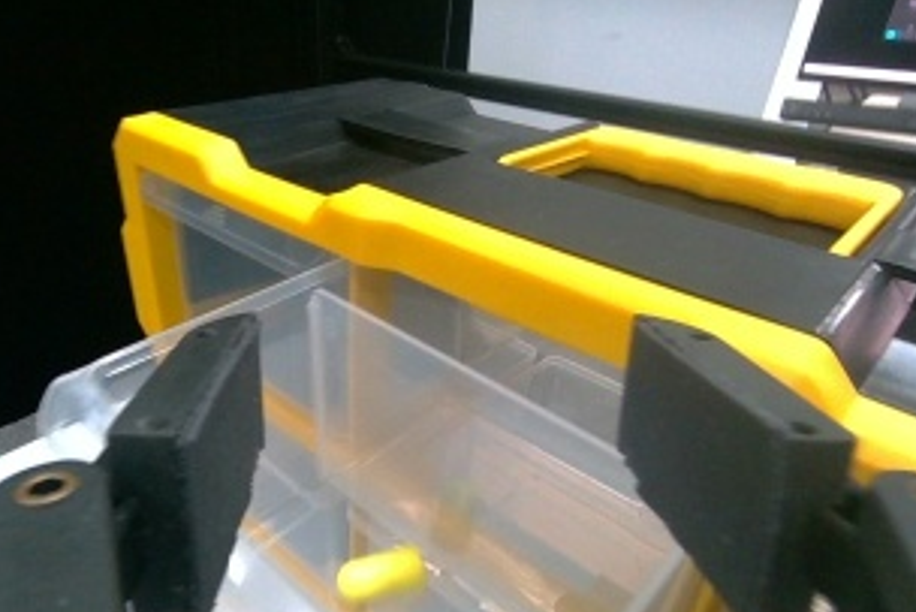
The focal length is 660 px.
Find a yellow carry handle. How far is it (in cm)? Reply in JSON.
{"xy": [712, 182], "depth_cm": 23.6}
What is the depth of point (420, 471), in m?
0.18
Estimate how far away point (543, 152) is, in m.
0.24
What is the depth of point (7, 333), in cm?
118.1
